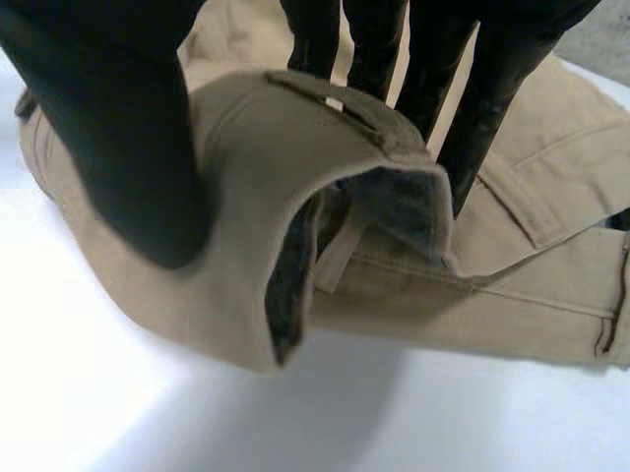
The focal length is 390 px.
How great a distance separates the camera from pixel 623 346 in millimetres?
198

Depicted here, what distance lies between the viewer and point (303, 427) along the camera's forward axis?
0.161 m

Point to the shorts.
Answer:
(266, 187)

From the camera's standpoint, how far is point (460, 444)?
16.6 cm

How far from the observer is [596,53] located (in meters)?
0.594

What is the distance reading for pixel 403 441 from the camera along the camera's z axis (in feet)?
0.537

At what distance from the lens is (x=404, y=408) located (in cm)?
17.1

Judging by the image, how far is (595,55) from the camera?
0.596m
